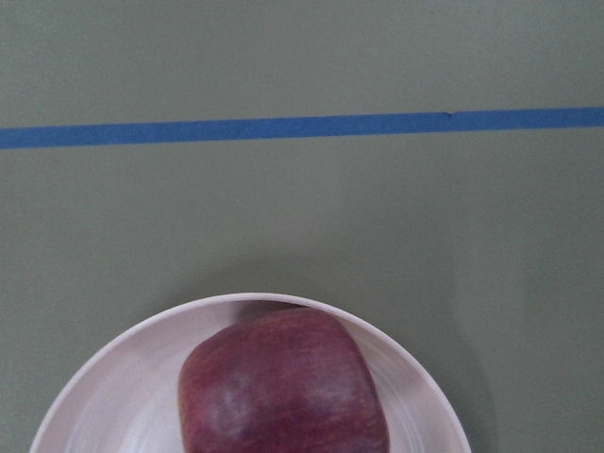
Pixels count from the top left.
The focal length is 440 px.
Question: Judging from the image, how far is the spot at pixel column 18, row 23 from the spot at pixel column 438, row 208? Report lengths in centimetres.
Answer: 23.0 centimetres.

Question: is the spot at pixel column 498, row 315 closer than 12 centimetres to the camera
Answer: Nope.

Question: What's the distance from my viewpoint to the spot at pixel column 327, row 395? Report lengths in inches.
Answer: 6.0 inches.

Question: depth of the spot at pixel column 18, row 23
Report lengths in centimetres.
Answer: 21.6 centimetres.

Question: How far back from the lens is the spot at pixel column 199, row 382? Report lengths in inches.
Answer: 6.2 inches.

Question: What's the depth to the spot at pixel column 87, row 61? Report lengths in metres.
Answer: 0.217 metres.

